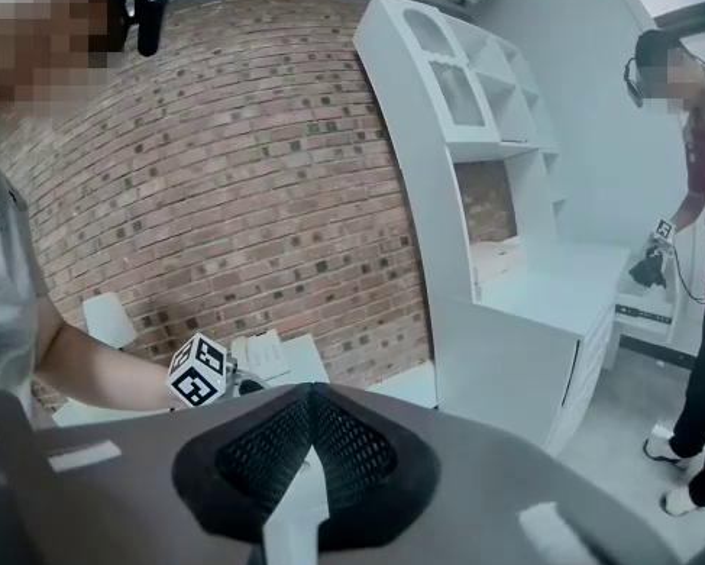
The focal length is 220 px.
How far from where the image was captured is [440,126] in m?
0.563

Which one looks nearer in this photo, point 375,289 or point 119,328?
point 119,328

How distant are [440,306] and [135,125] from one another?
4.668 feet

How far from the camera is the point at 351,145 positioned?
791 mm

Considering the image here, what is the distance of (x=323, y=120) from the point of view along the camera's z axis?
0.737m

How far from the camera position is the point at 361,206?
0.844 m

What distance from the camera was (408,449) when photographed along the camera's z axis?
0.180 feet

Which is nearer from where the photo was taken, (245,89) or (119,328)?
(119,328)

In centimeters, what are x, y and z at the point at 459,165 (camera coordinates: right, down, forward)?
(55.1, -57.4, 98.9)

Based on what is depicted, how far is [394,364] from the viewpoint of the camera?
1028mm

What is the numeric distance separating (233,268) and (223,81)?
754 millimetres

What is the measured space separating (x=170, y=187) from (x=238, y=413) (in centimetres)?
87.8

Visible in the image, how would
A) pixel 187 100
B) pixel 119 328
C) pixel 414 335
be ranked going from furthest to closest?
pixel 414 335 > pixel 187 100 > pixel 119 328

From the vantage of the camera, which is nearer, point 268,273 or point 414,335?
point 268,273

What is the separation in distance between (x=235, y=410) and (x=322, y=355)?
0.859 m

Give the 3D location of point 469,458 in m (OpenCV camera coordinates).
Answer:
(0.036, 0.050, 0.051)

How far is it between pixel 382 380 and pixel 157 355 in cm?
100.7

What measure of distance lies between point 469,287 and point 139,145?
129.5 centimetres

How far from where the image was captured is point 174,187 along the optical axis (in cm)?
58.4

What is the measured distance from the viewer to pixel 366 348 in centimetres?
95.8

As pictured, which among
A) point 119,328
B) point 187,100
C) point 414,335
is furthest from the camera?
point 414,335

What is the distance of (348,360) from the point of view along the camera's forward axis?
93.5 centimetres

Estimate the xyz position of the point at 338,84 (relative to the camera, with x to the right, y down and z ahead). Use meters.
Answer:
(-0.031, -0.827, 0.729)
